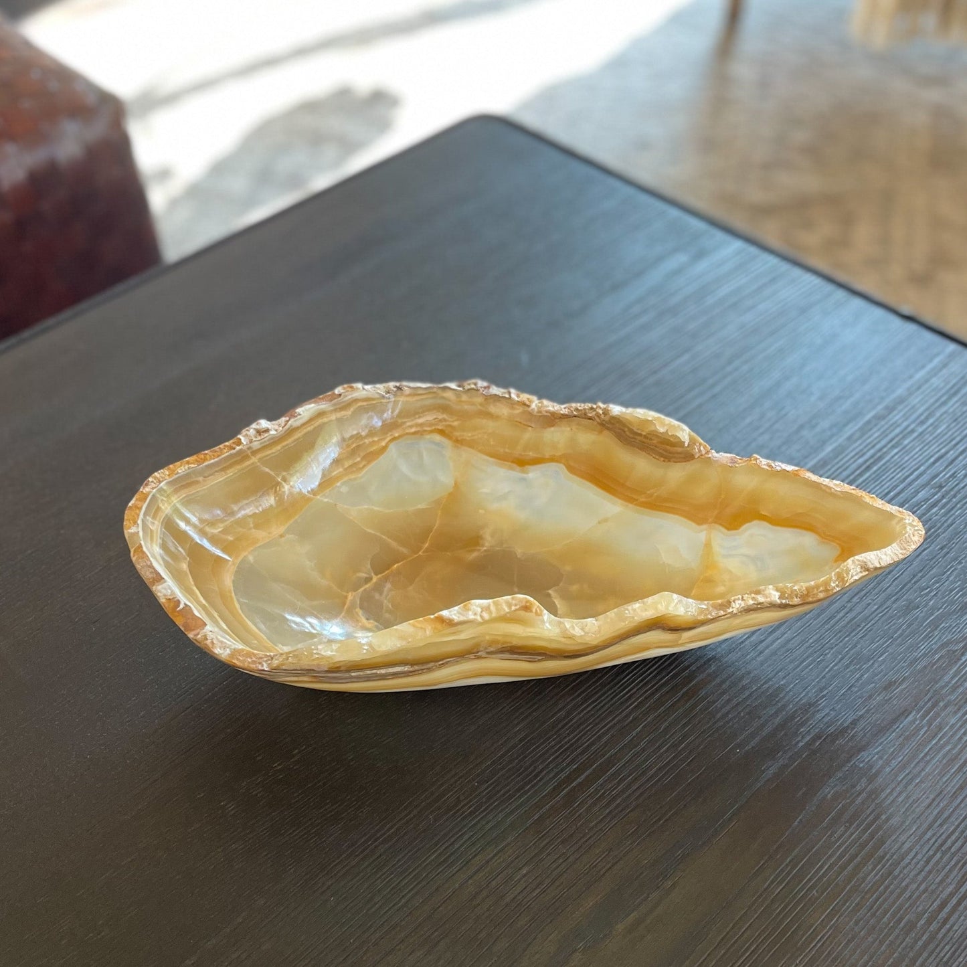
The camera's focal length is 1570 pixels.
[request] Please report the distance between the lens and the hand carved stone bowl located at (484, 539). In millimeters, please. A rough figure will do. Just the number.
[reply] 807
[request] So how long's the hand carved stone bowl located at (484, 539)? In millimeters, please. A rough figure will do. Just the number.
[reply] 390
